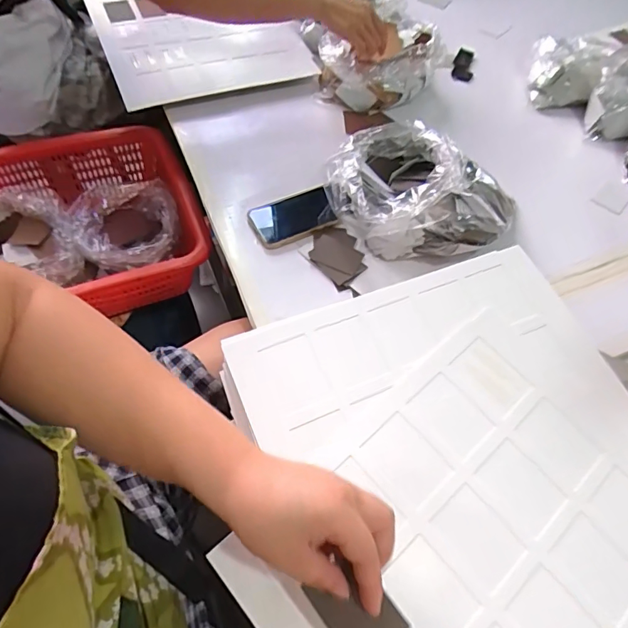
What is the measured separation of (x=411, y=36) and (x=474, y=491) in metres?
0.765

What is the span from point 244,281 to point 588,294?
0.479 meters

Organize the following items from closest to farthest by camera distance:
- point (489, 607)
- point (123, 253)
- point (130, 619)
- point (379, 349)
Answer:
point (130, 619), point (489, 607), point (379, 349), point (123, 253)

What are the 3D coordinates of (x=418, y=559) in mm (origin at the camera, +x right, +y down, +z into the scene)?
(84, 198, 386)

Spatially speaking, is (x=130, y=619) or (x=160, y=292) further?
(x=160, y=292)

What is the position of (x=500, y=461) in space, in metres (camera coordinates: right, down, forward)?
(0.165, 0.130, 0.423)

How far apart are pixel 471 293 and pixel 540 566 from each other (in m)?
0.254

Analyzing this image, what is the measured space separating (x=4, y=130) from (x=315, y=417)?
0.885m

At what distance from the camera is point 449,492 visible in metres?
0.409

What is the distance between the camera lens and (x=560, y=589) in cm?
38.2

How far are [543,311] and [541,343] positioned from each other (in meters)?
0.037

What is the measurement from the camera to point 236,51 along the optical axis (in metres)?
0.886

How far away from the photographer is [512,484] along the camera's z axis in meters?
0.416

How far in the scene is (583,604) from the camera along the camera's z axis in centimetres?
37.9

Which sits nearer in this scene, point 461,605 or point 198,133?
point 461,605

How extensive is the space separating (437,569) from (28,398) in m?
0.335

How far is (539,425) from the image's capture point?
0.443m

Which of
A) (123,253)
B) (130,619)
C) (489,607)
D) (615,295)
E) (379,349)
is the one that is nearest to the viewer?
(130,619)

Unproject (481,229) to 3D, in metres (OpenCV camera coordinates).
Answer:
(0.209, -0.106, 0.600)

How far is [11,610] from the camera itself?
0.204m

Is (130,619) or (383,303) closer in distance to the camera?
(130,619)

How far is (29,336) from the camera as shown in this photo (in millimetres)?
332

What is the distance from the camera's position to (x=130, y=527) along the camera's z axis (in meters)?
0.409
